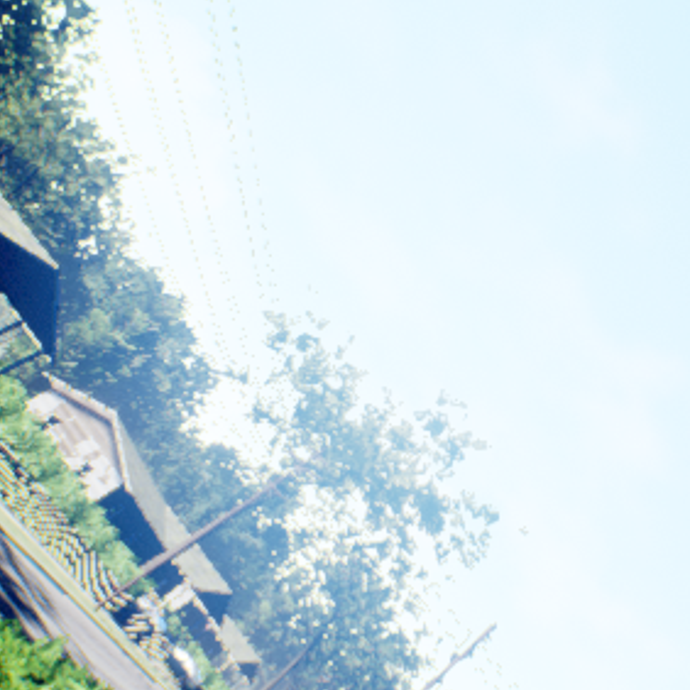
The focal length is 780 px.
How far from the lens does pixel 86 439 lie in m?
60.1

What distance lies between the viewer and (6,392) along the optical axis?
48.3 metres

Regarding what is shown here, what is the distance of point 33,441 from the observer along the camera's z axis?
154 feet

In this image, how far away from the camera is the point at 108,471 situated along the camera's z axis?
192ft

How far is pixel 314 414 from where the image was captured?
52518mm

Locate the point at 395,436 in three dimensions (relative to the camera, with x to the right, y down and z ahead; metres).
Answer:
(3.17, 5.32, 44.94)

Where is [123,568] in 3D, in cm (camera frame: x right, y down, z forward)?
(-1075, 1140, 4198)

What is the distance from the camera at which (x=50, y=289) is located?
39982mm

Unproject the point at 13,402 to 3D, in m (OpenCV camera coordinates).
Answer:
(-18.19, 3.35, 48.29)

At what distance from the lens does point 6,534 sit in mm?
25931

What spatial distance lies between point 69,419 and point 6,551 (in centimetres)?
3882

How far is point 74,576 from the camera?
36553 mm

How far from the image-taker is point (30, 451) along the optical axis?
153ft
